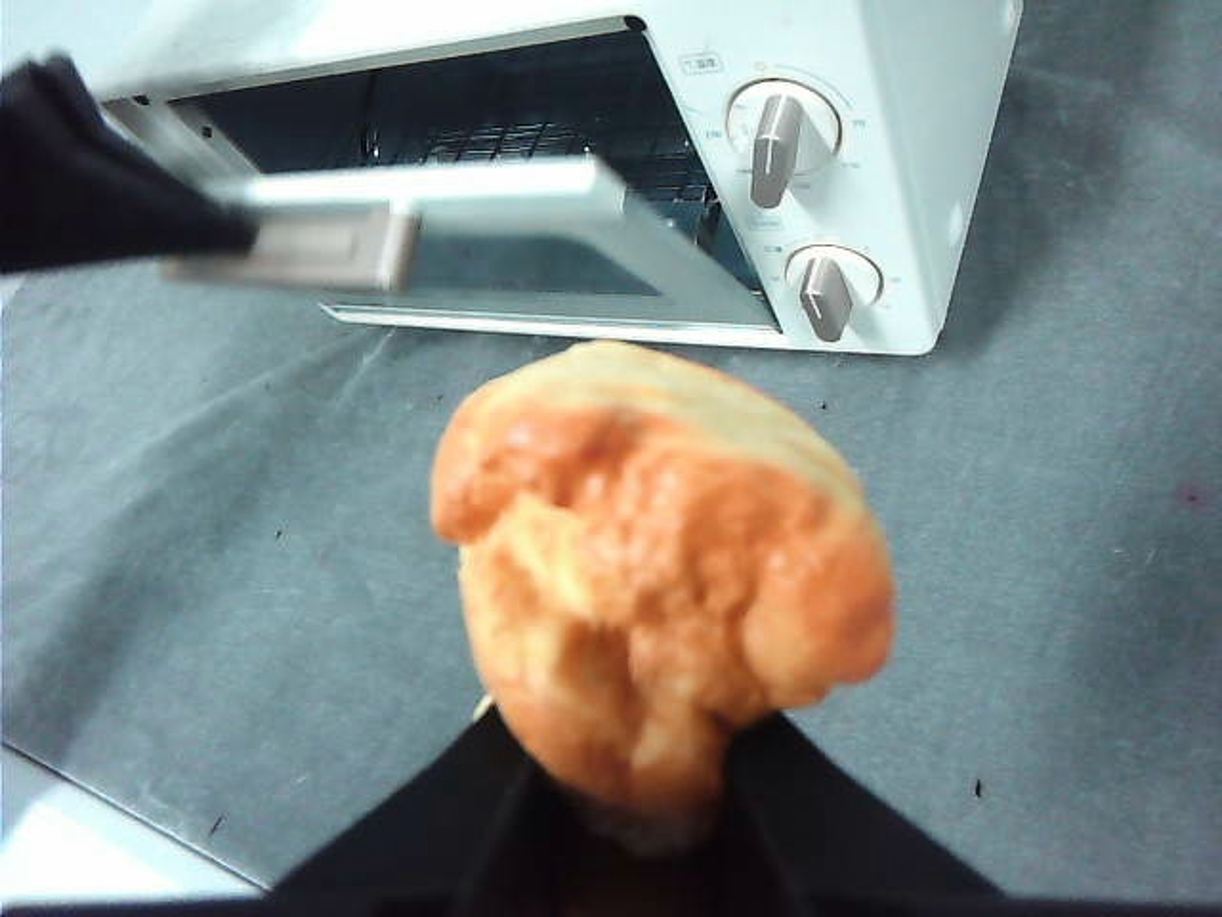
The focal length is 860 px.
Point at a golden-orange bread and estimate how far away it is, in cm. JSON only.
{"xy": [659, 575], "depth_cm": 7.9}
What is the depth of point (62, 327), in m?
0.726
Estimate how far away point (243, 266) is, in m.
0.302
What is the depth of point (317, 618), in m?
0.457
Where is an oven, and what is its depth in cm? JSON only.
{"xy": [917, 115], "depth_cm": 27.7}
